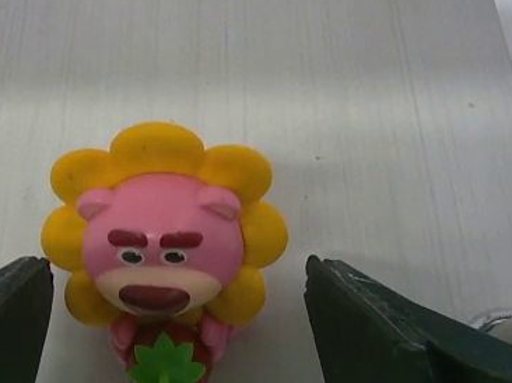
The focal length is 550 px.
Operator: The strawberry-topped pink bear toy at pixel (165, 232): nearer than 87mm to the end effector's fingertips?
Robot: Yes.
